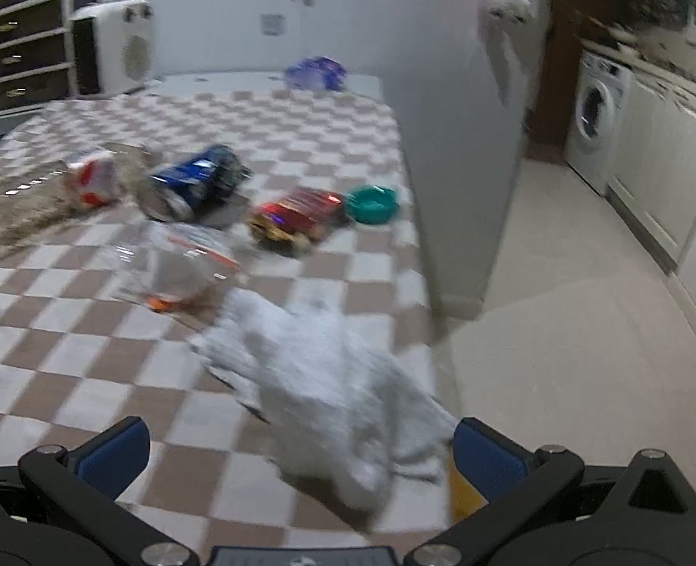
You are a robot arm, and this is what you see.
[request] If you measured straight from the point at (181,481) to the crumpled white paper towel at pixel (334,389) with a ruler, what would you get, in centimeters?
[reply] Straight line: 9.5 cm.
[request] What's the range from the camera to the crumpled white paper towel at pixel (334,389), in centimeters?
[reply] 20.8 cm, roughly.
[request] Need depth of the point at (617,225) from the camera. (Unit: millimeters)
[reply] It's 2261 mm away.
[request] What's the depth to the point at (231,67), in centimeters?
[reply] The camera is 109.2 cm from the point at (231,67).
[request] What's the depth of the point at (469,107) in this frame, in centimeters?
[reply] About 113.2 cm.
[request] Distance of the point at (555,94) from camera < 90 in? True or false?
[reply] False.
